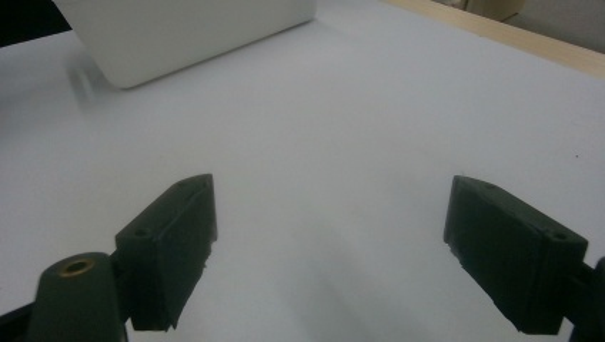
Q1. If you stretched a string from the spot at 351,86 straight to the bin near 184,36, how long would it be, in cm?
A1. 17.8cm

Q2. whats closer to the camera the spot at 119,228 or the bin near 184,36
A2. the spot at 119,228

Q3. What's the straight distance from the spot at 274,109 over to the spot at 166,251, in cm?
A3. 23.0cm

